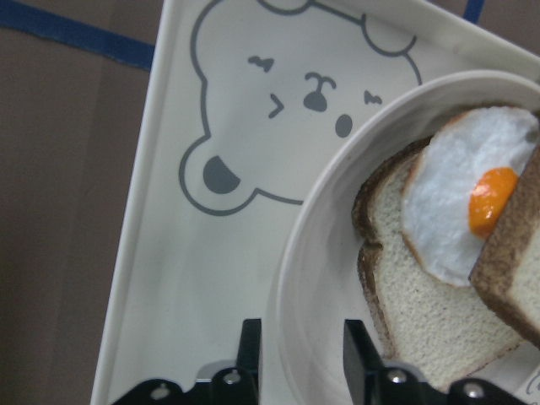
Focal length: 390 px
Horizontally, the bread @ (435, 326) is offset from the gripper to the right.
The off-center distance of the plate @ (319, 288) from the gripper centerline is 10 mm right.
Lining my fingers up with the tray @ (261, 88) takes a sideways move of 17 mm left.
